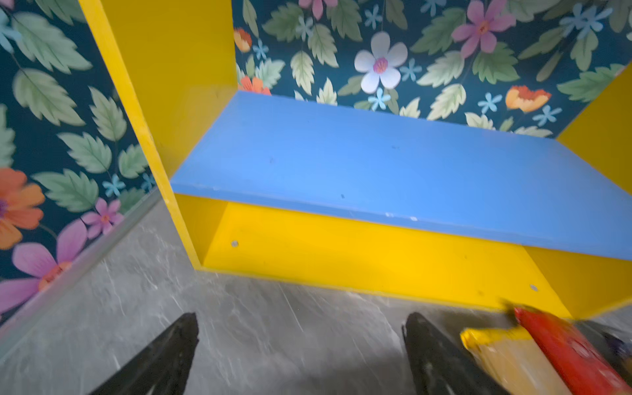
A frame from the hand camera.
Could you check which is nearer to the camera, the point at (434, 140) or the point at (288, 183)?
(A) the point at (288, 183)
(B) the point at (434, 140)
A
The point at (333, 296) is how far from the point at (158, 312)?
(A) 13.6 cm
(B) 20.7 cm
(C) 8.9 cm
B
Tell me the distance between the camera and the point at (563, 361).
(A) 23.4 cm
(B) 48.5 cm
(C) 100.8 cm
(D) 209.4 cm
A
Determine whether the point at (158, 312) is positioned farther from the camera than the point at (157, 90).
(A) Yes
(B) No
A
